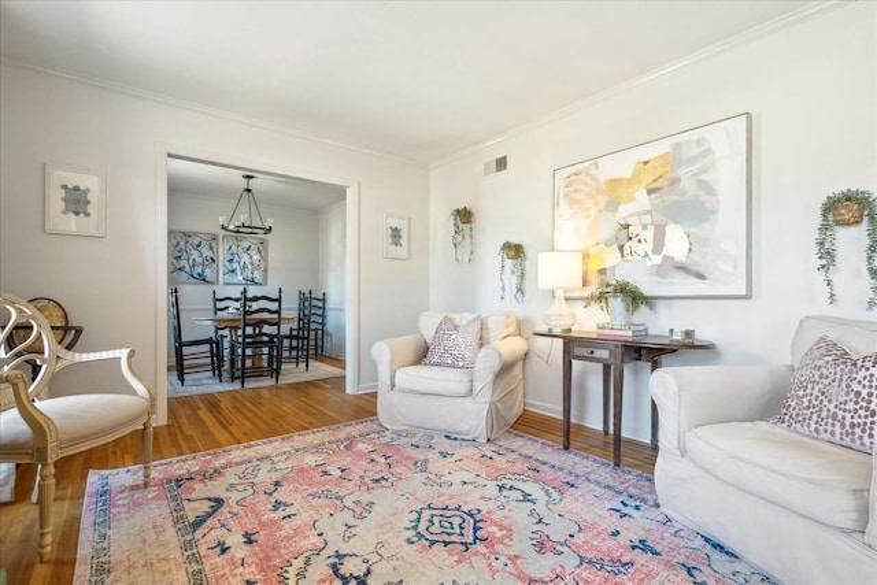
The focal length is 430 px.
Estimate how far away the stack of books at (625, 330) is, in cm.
271.7
